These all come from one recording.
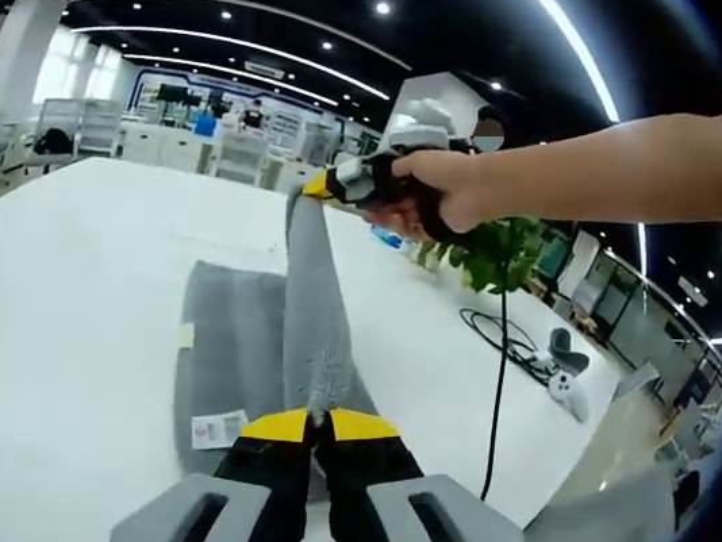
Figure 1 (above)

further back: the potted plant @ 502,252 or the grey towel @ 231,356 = the potted plant
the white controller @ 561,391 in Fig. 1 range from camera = 46.8 cm
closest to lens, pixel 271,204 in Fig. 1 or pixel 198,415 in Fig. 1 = pixel 198,415 in Fig. 1
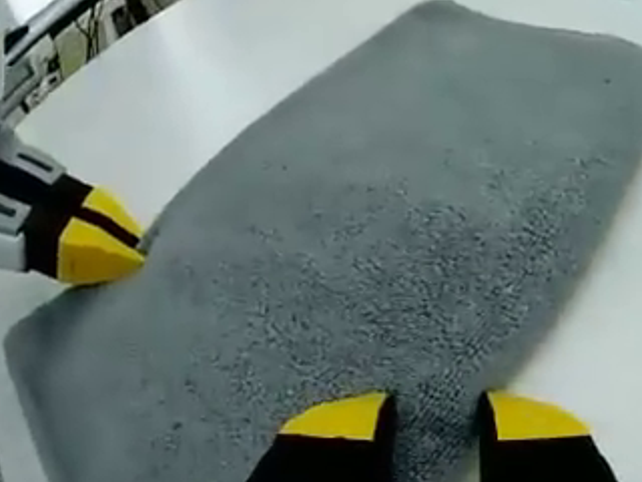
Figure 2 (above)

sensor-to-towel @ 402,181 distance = 17.0 cm
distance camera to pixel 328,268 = 15.6 cm
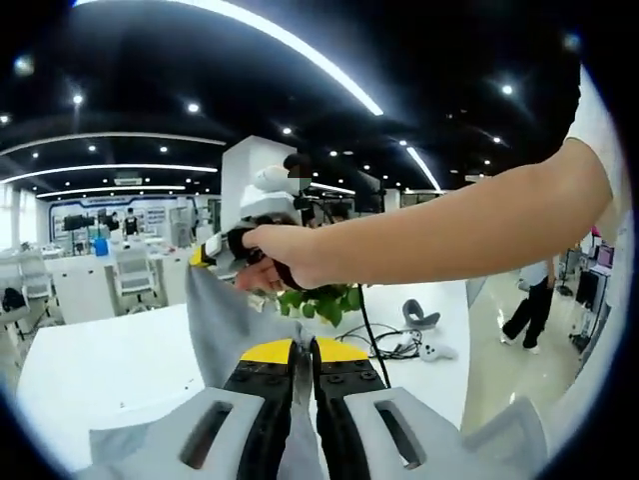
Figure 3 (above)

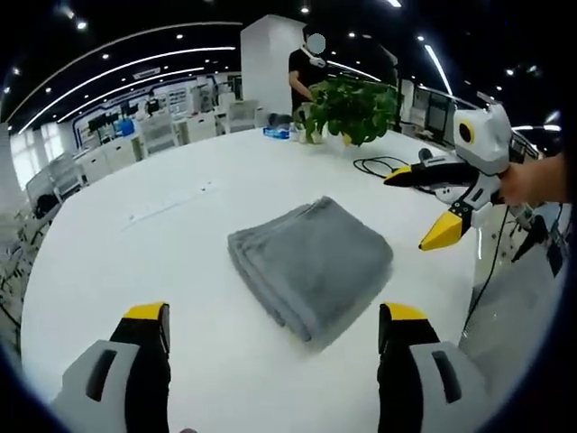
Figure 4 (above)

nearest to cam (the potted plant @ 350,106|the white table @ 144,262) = the white table
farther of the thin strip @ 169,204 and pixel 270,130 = pixel 270,130
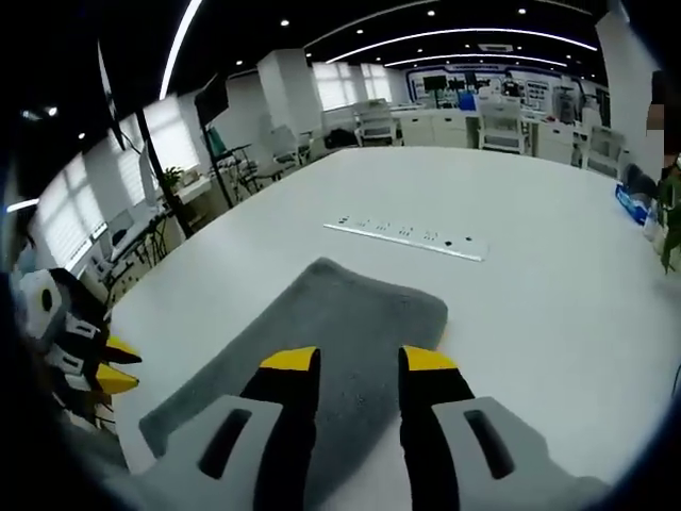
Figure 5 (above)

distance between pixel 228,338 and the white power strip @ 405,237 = 29.5 cm
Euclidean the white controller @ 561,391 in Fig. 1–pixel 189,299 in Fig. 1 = 70.8 cm
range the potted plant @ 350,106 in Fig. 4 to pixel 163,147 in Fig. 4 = 238.4 cm
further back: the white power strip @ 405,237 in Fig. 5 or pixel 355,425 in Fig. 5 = the white power strip @ 405,237 in Fig. 5
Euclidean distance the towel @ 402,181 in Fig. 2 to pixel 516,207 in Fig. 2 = 4.8 cm
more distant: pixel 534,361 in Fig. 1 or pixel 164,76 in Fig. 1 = pixel 164,76 in Fig. 1
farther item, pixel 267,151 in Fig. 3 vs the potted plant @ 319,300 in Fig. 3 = pixel 267,151 in Fig. 3
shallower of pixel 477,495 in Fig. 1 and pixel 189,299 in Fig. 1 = pixel 477,495 in Fig. 1
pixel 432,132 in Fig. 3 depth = 319.9 cm
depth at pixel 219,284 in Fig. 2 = 17.2 cm
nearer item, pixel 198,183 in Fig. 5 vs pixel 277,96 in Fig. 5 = pixel 198,183 in Fig. 5
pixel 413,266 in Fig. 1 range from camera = 88.6 cm
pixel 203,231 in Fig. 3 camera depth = 314.0 cm
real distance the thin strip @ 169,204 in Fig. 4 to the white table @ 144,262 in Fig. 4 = 18.5 cm
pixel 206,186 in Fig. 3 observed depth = 528.1 cm
